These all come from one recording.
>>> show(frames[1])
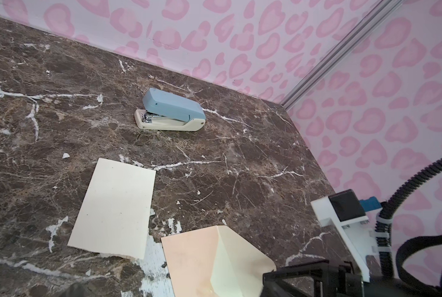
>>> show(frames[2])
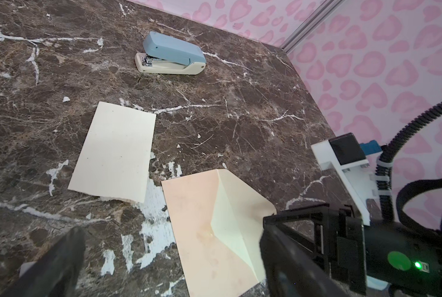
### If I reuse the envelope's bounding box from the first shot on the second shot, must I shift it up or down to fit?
Up.

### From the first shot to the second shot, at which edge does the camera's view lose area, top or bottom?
Top.

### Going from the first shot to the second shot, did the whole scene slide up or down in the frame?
Up.

